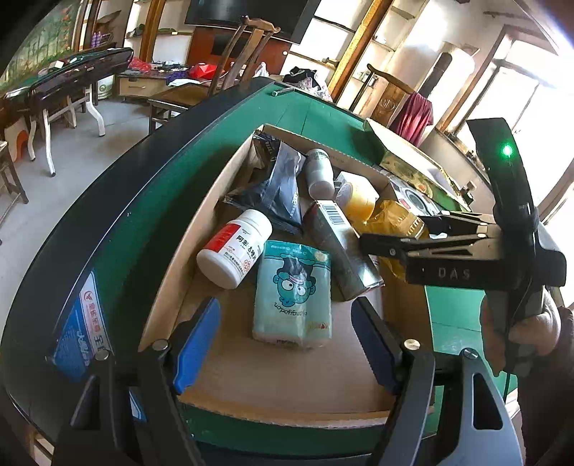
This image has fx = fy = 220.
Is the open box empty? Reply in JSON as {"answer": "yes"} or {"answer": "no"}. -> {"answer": "no"}
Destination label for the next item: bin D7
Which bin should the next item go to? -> The next item should go to bin D7.
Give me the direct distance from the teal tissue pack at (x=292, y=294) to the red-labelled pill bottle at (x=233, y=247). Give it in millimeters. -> Straight line: 49 mm.
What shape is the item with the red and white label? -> It is a cylinder.
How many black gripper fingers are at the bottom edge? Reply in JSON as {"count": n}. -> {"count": 2}
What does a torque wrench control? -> How tightly a fastener is turned
